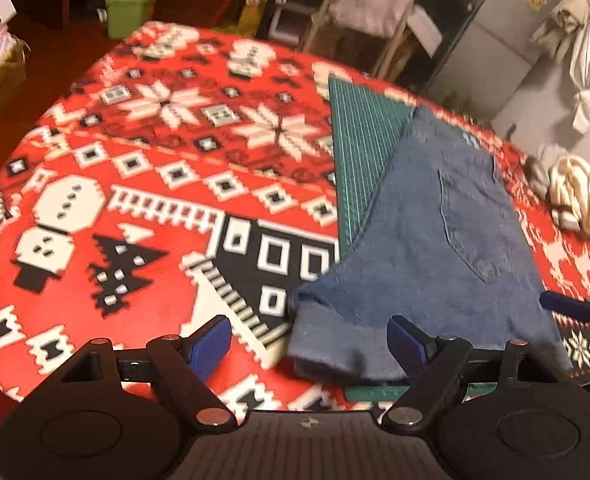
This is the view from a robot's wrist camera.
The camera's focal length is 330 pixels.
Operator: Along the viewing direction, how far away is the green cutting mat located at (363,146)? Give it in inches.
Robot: Roughly 14.6 inches from the viewpoint.
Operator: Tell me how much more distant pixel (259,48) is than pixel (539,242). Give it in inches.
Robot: Looks like 2.6 inches.
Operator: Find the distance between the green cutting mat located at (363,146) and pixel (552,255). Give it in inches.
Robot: Just about 13.7 inches.
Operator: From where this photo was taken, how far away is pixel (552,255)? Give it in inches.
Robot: About 15.4 inches.
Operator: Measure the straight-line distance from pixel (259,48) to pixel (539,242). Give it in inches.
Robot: My estimate is 21.1 inches.
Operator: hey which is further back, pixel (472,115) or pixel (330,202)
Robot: That would be pixel (472,115).
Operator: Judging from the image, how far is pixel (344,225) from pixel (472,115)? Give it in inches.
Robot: It's about 70.5 inches.
